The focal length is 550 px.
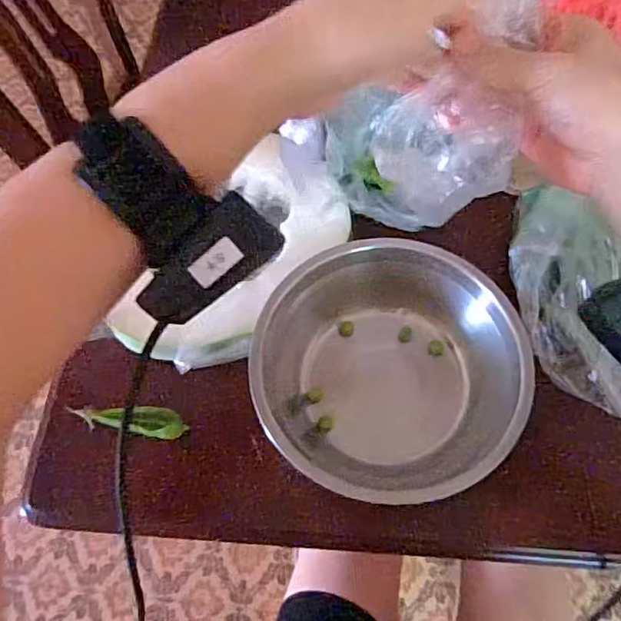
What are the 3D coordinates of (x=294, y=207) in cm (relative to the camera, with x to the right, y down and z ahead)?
(-1.4, -8.8, 47.6)

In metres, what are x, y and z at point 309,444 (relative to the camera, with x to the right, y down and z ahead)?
(-0.001, 0.098, 0.406)

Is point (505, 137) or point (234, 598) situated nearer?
point (505, 137)

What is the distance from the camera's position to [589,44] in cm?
28.6

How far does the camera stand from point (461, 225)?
0.50 m

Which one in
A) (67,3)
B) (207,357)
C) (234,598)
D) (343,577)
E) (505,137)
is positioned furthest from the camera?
(234,598)

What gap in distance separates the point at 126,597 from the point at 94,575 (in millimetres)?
76

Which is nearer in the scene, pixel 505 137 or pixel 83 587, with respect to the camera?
pixel 505 137

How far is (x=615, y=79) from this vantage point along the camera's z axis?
0.28 m

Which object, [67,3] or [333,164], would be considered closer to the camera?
[333,164]

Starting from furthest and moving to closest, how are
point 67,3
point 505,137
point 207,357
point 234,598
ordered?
point 234,598 > point 67,3 > point 207,357 > point 505,137

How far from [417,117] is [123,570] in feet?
3.51

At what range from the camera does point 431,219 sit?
360mm

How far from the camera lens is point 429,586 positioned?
1033 mm

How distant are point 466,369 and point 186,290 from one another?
0.25 meters

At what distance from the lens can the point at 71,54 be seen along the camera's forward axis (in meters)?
0.85

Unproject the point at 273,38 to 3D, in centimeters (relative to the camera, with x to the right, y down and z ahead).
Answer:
(-1.6, -12.1, 24.6)

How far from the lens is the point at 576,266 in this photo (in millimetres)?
397

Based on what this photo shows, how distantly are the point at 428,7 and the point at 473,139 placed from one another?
9.4 centimetres

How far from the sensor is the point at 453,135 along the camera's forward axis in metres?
0.33

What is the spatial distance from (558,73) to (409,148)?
0.09m

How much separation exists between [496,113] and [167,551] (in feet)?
3.40

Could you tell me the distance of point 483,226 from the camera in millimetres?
496
